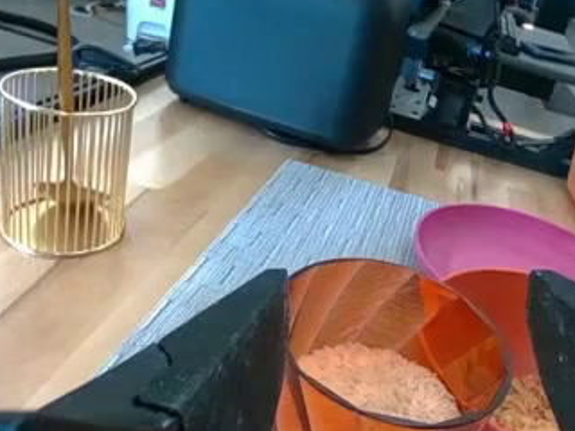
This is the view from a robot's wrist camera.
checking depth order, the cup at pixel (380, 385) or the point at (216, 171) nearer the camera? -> the cup at pixel (380, 385)
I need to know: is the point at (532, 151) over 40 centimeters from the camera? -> yes
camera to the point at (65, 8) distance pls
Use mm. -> 294 millimeters
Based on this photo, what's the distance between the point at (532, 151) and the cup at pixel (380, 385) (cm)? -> 58.2 centimeters
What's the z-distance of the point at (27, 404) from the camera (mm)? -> 297 millimeters
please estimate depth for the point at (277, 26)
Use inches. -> 23.1 inches
